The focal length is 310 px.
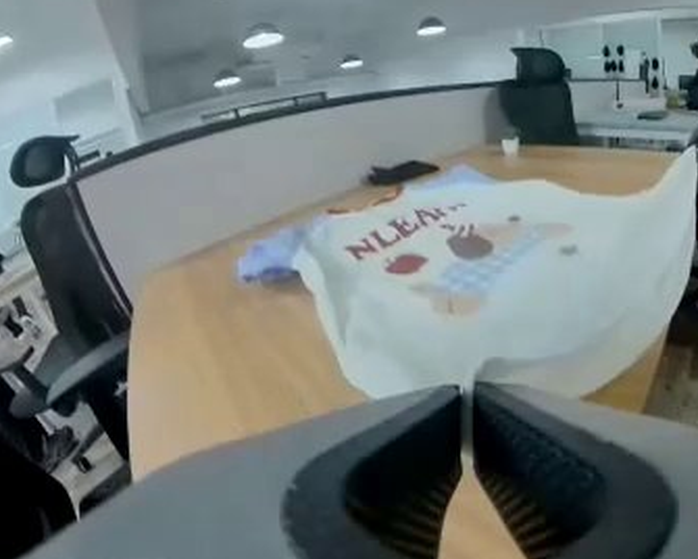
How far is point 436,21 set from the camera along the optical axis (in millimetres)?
4324

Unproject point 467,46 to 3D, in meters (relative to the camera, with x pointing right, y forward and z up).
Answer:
(2.043, 4.826, 4.556)

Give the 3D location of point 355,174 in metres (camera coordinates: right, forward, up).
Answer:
(0.009, 0.883, 0.298)

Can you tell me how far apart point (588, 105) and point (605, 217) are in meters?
2.113

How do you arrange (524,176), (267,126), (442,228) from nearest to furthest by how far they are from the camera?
(442,228) → (524,176) → (267,126)

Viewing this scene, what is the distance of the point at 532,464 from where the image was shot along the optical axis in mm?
72

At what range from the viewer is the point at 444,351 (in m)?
0.268

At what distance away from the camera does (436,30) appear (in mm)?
4384

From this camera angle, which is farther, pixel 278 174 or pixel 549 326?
pixel 278 174

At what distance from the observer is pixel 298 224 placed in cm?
72.4

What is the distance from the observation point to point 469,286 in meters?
0.332

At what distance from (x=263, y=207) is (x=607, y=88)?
9.369ft

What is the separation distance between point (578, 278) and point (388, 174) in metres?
0.653

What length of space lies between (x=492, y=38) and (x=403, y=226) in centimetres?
638.0

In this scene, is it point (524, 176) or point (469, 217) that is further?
point (524, 176)

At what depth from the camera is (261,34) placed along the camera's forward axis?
3361 millimetres

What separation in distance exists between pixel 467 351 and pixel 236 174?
67.4 centimetres

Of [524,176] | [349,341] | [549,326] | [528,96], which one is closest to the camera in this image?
[549,326]

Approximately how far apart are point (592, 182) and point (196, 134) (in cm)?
86.5

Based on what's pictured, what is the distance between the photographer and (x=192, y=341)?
415 millimetres

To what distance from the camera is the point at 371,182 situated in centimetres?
89.0

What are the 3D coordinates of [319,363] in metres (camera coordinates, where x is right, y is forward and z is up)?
(-0.029, 0.312, -0.080)

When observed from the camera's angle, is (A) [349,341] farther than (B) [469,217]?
No
